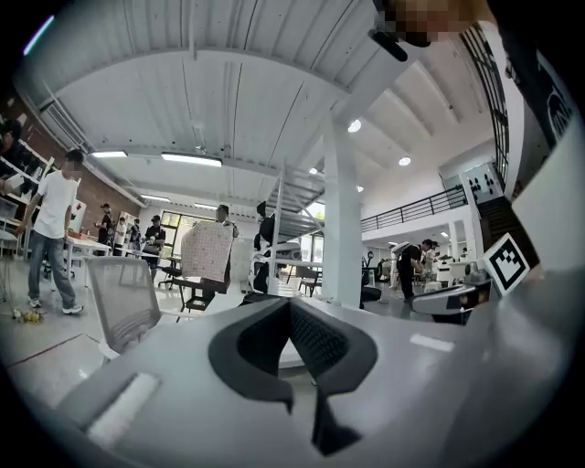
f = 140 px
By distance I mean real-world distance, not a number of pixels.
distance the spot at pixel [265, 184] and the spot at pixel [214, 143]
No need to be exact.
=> 1.7 metres
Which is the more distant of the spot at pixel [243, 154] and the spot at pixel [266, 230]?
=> the spot at pixel [243, 154]
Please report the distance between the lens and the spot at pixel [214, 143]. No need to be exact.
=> 2.1 metres
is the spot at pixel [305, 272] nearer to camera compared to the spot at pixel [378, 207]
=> yes
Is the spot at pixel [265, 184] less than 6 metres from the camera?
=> yes
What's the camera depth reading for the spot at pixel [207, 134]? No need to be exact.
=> 1.9 metres
